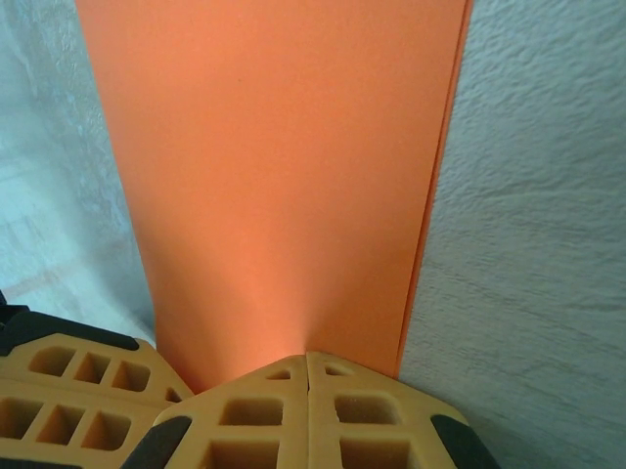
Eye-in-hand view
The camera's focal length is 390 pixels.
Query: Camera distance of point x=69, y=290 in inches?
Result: Maybe 9.7 in.
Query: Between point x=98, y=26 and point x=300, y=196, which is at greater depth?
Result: I'd go with point x=98, y=26.
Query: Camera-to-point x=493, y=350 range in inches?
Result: 2.3 in, roughly.
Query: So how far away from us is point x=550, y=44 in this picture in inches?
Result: Approximately 1.6 in.
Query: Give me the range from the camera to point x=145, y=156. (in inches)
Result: That's 4.2 in.
